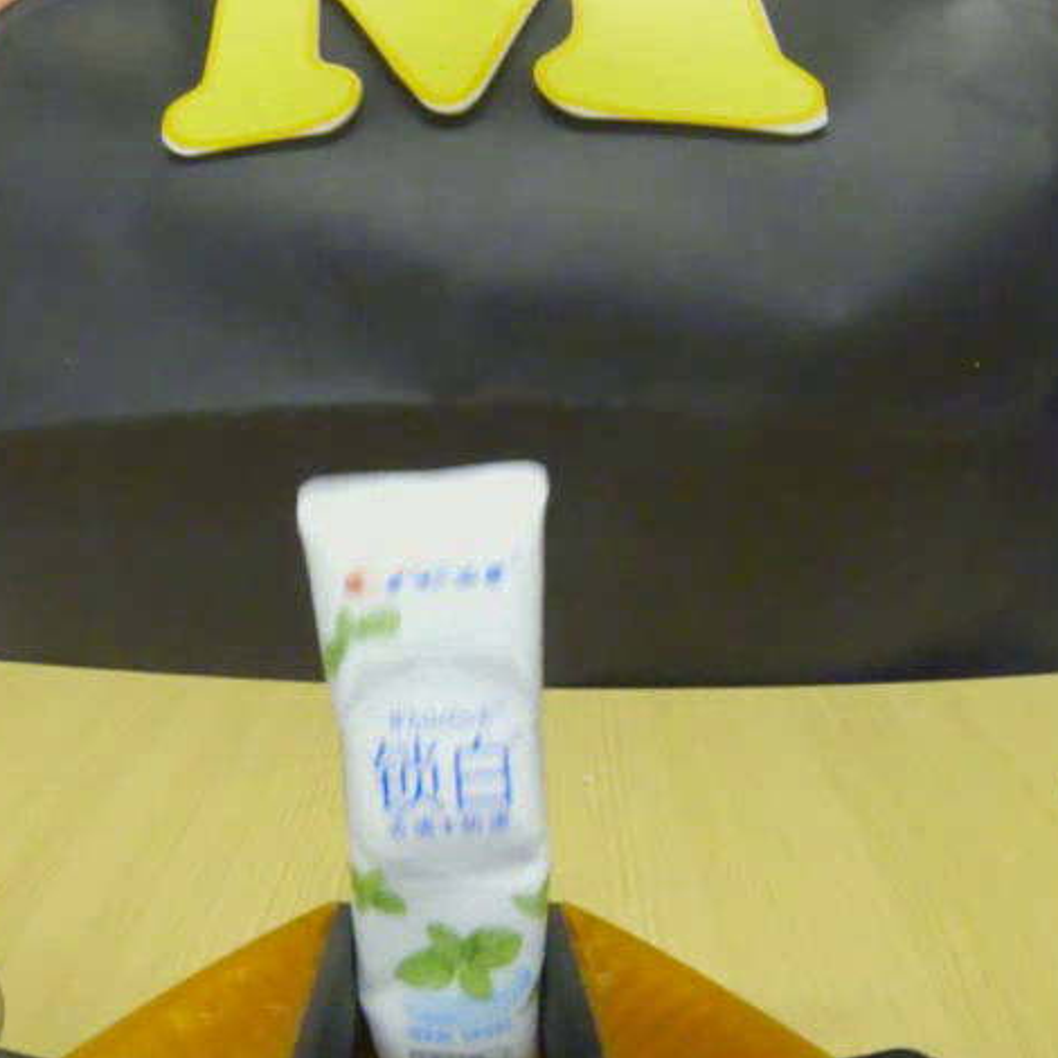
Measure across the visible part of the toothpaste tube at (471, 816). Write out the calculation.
Physical size: about 3.2 cm
Edges: (345, 818), (545, 816)
Size in pixels = sqrt((545 - 345)^2 + (818 - 816)^2) = 200 px
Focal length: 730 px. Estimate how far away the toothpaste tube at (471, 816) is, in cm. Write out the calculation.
Depth = focal length * physical size / size in pixels = 730 * 3.2 / 200 = 11.7 cm
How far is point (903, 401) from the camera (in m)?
0.318
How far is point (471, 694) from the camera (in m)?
0.110
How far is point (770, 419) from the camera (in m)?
0.337
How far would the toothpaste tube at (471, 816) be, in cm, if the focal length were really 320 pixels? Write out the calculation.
Depth = focal length * physical size / size in pixels = 320 * 3.2 / 200 = 5.1 cm
